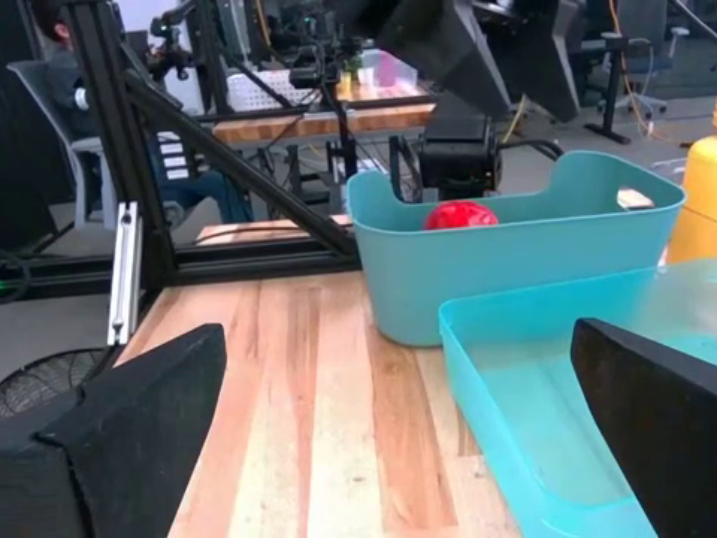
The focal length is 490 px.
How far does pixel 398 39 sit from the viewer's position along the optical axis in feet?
0.846

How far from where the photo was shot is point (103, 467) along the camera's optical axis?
65mm

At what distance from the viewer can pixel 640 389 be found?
0.085 m

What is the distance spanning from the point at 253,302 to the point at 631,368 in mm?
469

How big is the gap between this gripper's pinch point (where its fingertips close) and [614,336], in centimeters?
4.2

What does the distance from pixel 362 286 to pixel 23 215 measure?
3120mm

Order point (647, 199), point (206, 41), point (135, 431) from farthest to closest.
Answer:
point (206, 41)
point (647, 199)
point (135, 431)

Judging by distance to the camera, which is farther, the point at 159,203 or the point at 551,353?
the point at 159,203

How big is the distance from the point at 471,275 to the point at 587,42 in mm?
4004

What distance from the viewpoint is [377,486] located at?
30.5cm

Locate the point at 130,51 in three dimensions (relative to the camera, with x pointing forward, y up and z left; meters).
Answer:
(0.471, 0.212, 0.222)

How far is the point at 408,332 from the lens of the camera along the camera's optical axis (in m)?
0.418

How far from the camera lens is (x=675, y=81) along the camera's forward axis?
15.086 ft

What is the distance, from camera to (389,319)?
418mm

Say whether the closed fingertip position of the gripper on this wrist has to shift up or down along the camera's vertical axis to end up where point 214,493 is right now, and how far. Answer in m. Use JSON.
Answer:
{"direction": "down", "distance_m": 0.126}

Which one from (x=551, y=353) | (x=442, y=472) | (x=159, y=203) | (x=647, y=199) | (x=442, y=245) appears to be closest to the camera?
(x=442, y=472)

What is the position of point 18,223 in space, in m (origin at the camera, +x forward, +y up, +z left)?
(2.850, 0.269, 1.999)

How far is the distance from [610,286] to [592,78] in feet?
15.742

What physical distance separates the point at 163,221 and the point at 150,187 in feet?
0.136

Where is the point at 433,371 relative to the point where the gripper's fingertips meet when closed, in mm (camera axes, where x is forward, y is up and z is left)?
(291, -66, -51)

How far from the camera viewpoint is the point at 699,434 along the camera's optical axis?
72 mm

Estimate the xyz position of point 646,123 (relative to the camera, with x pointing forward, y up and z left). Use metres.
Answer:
(4.141, 1.264, -2.497)

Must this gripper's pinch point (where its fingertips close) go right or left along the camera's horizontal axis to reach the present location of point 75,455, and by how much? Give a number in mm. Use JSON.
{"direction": "left", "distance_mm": 46}

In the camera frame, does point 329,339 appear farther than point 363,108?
No

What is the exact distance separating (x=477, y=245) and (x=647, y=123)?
184.46 inches

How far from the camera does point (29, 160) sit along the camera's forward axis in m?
2.988

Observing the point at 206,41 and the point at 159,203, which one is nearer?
the point at 159,203
